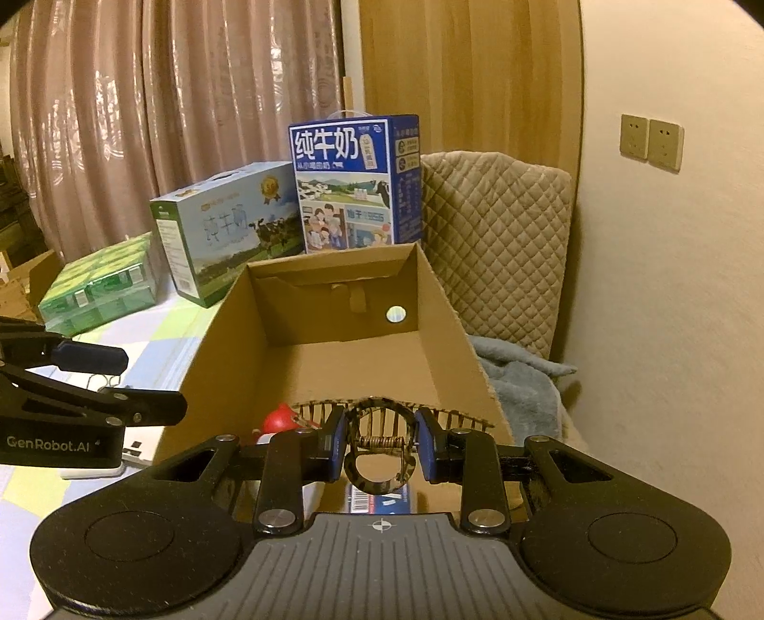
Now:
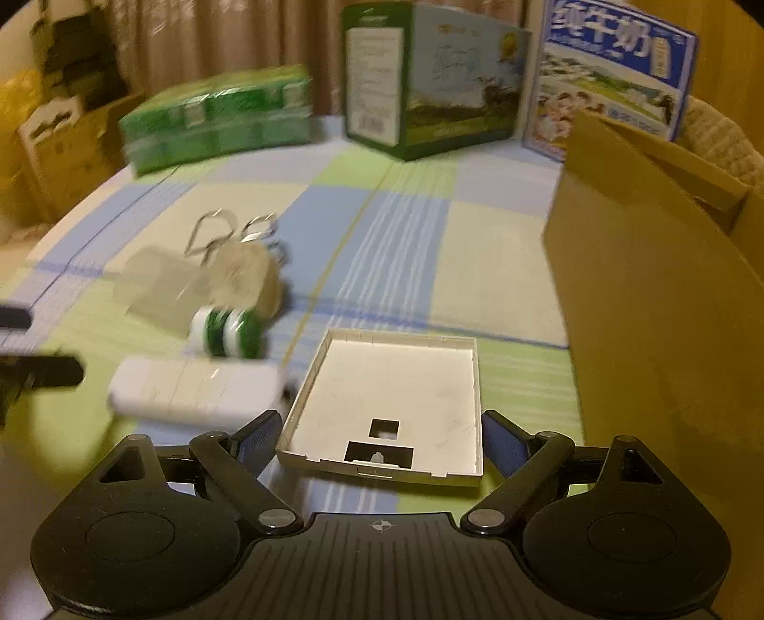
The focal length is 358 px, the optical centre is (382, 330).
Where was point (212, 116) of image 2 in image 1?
[93, 298]
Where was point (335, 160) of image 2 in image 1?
[167, 316]
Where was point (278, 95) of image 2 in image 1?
[127, 276]
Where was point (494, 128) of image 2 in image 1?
[282, 252]
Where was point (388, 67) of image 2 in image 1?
[179, 246]
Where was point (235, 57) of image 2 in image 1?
[124, 202]
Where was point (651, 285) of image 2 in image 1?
[214, 383]
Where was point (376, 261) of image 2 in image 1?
[170, 387]
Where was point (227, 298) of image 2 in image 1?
hidden
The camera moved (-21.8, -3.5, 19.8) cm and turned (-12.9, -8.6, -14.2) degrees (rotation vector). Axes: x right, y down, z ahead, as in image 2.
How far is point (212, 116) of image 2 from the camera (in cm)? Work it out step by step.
Match in image 1: (93, 298)
Lens distortion: too large to triangulate
Estimated depth ≈ 36.5 cm
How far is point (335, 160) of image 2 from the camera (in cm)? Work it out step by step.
Match in image 1: (167, 316)
Lens distortion: too large to triangulate
Estimated depth ≈ 40.0 cm
